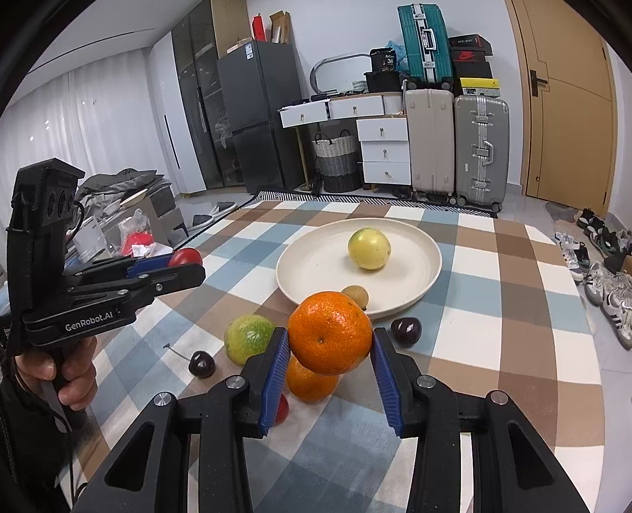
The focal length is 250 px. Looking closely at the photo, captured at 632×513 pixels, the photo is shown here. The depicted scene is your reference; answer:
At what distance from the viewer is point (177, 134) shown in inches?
103.61

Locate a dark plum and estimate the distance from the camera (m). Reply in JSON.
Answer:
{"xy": [406, 332], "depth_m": 0.195}

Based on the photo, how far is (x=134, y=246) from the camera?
682 mm

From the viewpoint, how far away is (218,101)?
210.7 centimetres

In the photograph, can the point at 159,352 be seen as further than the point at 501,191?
No

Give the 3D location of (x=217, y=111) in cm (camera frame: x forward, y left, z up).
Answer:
(219.2, 105.9, 154.8)

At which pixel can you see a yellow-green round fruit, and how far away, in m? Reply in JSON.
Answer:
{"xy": [369, 249], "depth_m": 0.279}

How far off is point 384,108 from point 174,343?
67.33 inches

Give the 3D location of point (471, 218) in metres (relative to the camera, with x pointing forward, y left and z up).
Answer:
(0.370, -0.266, 0.069)

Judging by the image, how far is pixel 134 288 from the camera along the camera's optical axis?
0.420ft

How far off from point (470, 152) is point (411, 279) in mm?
1449

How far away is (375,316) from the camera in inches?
8.56

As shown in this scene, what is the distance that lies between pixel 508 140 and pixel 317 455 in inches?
66.65

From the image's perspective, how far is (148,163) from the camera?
9.082 feet

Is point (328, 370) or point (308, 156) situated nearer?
point (328, 370)

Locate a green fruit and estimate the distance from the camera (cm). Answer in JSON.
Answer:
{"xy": [249, 338], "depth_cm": 18.7}

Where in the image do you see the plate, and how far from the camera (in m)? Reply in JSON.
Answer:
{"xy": [318, 269], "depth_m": 0.323}

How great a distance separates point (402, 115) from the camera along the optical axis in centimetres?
137.7

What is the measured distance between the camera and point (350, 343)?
10.1 cm

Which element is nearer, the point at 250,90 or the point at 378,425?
the point at 378,425

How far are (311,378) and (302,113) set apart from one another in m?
1.899
